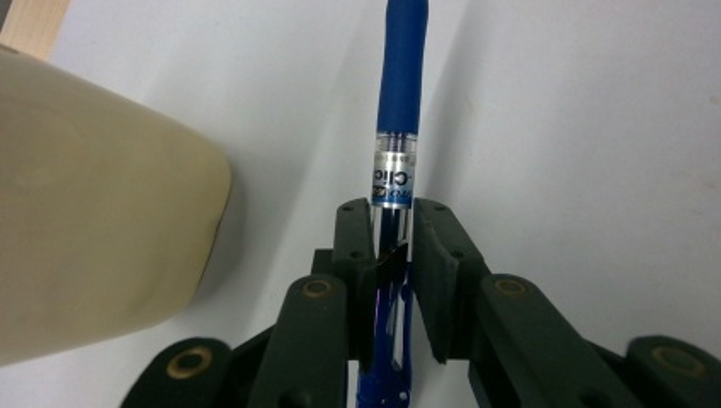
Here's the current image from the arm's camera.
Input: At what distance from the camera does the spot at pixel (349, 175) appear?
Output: 15.0 centimetres
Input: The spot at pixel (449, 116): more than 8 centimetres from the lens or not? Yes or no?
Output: yes
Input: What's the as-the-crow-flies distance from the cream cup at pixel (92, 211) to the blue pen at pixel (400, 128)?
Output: 8.8 centimetres
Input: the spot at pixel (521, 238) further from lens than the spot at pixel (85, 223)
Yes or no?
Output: yes
